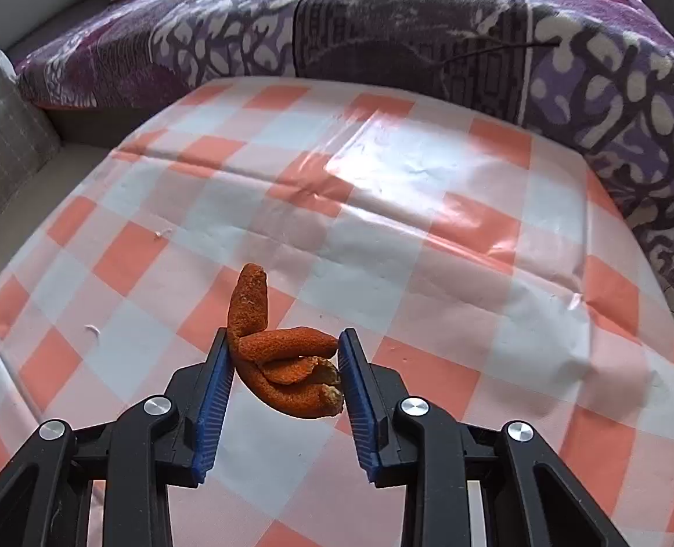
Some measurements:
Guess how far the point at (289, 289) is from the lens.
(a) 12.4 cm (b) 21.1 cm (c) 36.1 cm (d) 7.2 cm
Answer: b
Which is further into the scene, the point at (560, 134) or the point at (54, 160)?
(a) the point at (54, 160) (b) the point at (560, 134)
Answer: a
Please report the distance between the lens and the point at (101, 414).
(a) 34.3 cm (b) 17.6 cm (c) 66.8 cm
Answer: b
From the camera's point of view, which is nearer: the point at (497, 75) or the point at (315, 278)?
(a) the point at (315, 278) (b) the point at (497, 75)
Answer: a
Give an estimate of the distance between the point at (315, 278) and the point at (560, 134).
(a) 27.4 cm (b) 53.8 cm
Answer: a
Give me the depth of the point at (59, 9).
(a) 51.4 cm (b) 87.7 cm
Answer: b
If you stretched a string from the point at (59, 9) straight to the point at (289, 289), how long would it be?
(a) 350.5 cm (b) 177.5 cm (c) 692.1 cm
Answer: b
